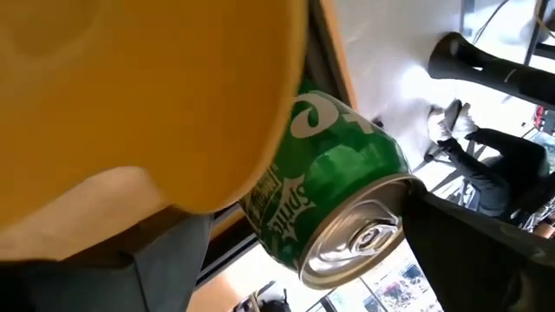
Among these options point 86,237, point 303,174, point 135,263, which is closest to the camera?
point 135,263

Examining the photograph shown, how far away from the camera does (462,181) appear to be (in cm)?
222.6

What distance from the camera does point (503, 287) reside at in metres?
0.062

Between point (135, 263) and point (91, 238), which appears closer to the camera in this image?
point (135, 263)

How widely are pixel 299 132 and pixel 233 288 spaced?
25.7 centimetres

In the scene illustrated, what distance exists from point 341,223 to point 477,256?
3.6 centimetres

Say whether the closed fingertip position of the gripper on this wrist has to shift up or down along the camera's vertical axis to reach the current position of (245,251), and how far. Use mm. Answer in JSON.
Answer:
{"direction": "down", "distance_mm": 72}

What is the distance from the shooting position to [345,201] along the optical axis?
0.087 m

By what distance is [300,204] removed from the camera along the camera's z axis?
3.66 inches

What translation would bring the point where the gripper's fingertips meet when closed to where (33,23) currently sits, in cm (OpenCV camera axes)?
(-11.1, -7.3, 0.7)

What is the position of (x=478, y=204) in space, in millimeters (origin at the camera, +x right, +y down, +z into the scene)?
(1432, 341, 1988)

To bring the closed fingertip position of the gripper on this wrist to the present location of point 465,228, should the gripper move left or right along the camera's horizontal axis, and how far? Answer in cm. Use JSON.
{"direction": "right", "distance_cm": 3.9}

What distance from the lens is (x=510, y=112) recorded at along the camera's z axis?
2325 millimetres

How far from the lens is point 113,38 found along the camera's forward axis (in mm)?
130

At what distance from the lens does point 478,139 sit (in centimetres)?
203.9

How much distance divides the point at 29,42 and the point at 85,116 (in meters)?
0.037

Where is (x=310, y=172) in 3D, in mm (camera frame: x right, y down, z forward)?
(11, 5, 92)

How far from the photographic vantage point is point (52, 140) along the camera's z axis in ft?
0.462

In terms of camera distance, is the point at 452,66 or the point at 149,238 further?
the point at 452,66

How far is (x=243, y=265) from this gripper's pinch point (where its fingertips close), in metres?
0.200

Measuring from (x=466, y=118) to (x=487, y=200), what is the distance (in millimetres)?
588

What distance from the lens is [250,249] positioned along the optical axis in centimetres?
26.8

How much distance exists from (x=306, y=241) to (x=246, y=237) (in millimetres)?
180

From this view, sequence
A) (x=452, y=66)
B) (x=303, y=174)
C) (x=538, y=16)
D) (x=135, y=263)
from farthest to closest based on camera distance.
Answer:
(x=538, y=16)
(x=452, y=66)
(x=303, y=174)
(x=135, y=263)

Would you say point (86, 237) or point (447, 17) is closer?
point (86, 237)

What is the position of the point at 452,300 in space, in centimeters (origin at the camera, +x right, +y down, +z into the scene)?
(4.9, 4.0, 7.8)

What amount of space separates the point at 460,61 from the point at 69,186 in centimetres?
184.1
